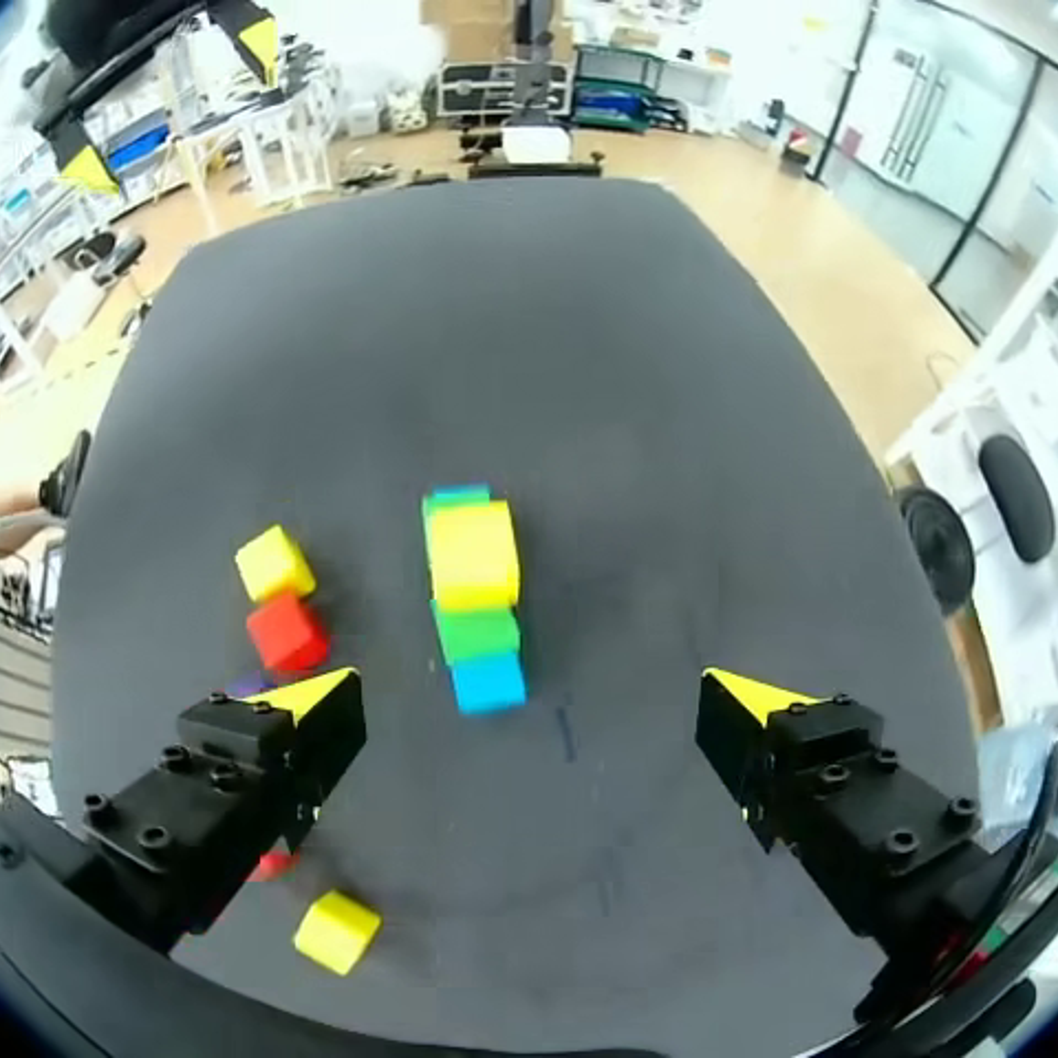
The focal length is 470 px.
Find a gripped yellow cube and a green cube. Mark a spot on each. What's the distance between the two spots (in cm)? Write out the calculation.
Gripped yellow cube: pixel (472, 538), depth ≈ 16.6 cm
Green cube: pixel (477, 633), depth ≈ 17.9 cm
Offset across the image ≈ 3.8 cm
Depth offset = 17.9 − 16.6 = 1.3 cm
Distance = √(offset across the image² + depth offset²) = √(3.8² + 1.3²) = 4.0 cm
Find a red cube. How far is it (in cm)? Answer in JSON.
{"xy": [292, 640], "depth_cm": 19.7}
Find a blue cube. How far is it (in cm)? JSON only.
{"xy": [486, 682], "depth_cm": 19.8}
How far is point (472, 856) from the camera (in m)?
0.182
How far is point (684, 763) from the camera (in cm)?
21.1
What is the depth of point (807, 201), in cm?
243.4
